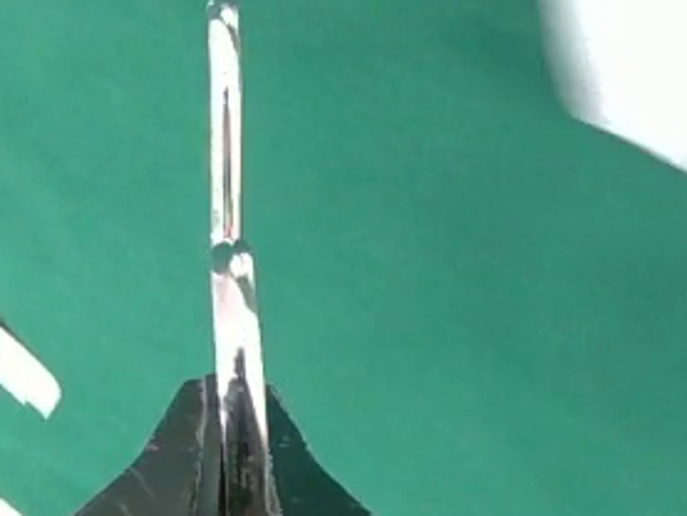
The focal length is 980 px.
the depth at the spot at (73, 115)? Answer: Roughly 27.2 centimetres from the viewpoint.
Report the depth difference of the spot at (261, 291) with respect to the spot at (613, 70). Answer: Roughly 8.1 centimetres farther from the camera.
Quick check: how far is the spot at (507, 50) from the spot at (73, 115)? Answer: Estimated: 13.4 centimetres.
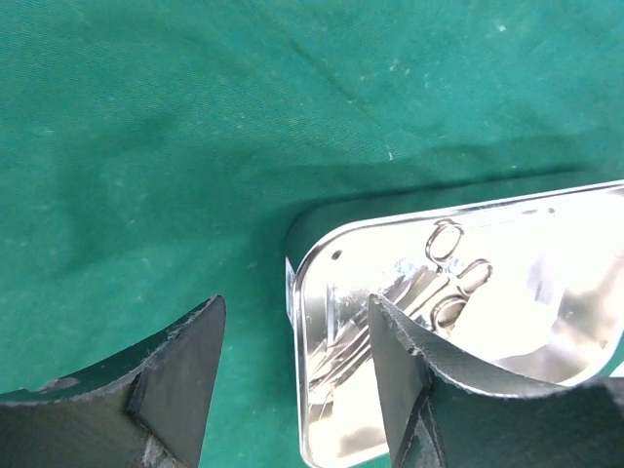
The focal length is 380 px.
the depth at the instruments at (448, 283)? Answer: Roughly 25.1 centimetres from the viewpoint.
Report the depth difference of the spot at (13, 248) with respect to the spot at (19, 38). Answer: Roughly 2.5 centimetres farther from the camera.
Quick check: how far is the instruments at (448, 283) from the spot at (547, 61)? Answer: Estimated: 14.1 centimetres.
